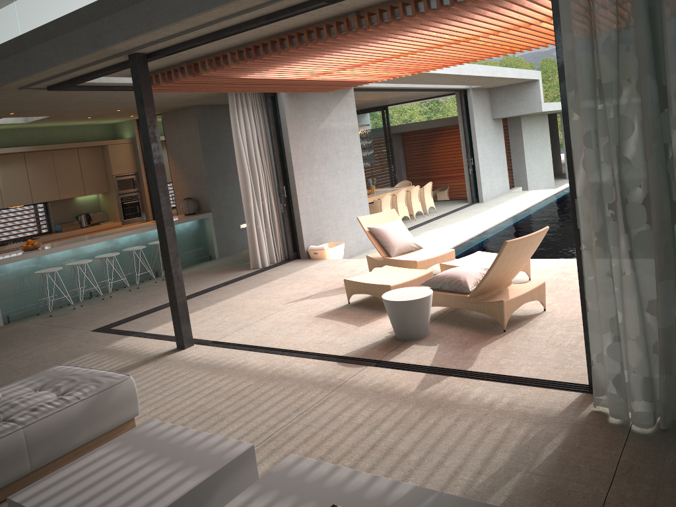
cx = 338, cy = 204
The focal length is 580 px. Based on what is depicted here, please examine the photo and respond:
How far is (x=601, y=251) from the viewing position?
3.29 meters

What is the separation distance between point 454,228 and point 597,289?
9.63 metres

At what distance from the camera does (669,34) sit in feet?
9.62

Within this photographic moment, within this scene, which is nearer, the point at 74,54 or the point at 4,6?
the point at 74,54

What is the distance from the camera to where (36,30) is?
20.6 ft

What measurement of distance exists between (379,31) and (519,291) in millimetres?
2713

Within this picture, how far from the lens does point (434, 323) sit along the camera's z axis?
5.66 meters

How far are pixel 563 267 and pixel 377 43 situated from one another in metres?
3.61

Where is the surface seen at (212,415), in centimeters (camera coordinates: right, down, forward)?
(-91, 153, 422)

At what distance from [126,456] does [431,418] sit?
1.84 m

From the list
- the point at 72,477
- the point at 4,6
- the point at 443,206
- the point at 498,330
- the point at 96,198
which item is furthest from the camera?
the point at 443,206

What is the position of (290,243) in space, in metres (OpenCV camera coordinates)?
(-0.81, 0.67, 10.03)

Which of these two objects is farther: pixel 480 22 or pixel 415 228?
pixel 415 228

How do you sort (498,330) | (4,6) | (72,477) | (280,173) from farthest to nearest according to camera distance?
(280,173) > (4,6) > (498,330) > (72,477)

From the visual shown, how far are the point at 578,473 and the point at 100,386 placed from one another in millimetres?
3021

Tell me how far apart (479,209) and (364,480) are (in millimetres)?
13278

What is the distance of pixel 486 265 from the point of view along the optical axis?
6.58m

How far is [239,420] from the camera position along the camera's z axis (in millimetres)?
4090

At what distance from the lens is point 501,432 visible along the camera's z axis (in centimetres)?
345

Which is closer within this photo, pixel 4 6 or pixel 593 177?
pixel 593 177

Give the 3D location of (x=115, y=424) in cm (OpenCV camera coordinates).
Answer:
(-152, 151, 400)

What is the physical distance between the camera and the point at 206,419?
417 centimetres

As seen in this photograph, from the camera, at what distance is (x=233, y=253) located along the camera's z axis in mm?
11572
